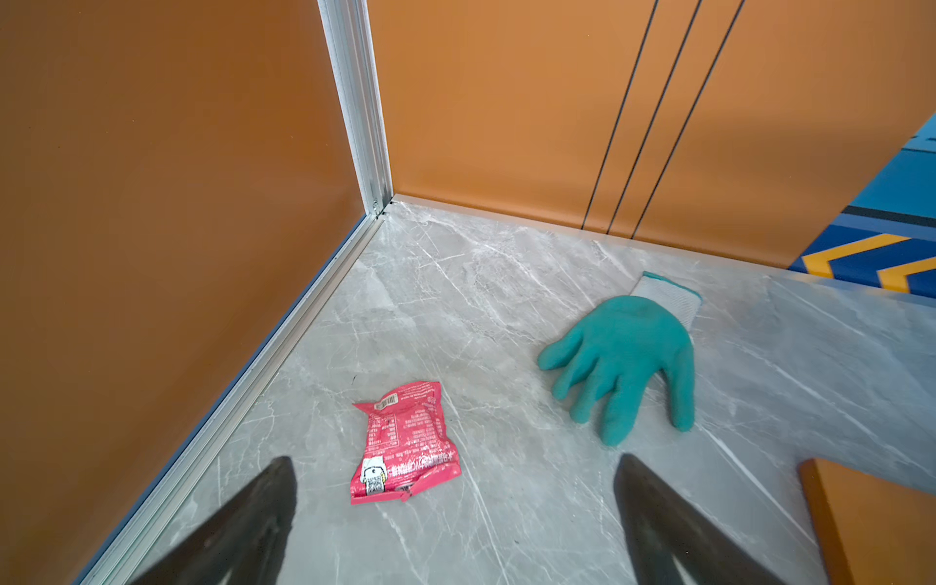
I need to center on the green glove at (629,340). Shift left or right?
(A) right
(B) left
A
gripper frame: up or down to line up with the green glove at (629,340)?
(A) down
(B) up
A
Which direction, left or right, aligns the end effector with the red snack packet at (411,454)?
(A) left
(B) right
A
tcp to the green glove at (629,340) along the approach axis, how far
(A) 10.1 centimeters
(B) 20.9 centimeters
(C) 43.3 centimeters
B
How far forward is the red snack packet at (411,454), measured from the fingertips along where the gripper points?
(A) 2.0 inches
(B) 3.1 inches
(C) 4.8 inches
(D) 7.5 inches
C
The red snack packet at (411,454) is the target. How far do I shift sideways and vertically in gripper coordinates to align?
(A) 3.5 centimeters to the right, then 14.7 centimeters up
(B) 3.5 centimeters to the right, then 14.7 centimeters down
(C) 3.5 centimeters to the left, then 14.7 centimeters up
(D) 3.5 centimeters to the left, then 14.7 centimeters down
D
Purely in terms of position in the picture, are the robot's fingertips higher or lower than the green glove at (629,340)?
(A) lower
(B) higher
A
